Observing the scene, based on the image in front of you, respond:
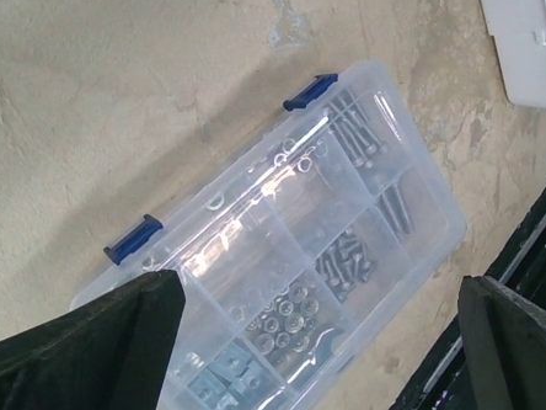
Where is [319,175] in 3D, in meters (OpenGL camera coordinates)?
(0.026, 0.016, -0.286)

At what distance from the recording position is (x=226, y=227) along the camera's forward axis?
10.54 inches

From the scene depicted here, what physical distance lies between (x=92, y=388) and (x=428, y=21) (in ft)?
1.08

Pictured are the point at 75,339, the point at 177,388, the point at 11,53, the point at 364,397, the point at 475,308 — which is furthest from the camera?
the point at 364,397

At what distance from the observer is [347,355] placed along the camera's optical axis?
30.7 centimetres

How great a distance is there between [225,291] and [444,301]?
0.20 meters

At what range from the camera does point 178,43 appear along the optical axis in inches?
11.20

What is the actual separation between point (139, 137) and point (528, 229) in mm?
324

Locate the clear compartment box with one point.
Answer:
(346, 181)

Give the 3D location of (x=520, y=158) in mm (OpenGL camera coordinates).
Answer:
(204, 38, -414)

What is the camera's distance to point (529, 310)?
0.336 feet

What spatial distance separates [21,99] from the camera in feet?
0.85

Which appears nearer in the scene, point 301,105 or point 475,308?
point 475,308

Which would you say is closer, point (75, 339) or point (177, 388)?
point (75, 339)

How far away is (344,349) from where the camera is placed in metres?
0.30

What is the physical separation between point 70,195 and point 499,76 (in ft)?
1.03

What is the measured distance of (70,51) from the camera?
263 millimetres

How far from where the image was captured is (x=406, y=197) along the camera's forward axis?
314 mm
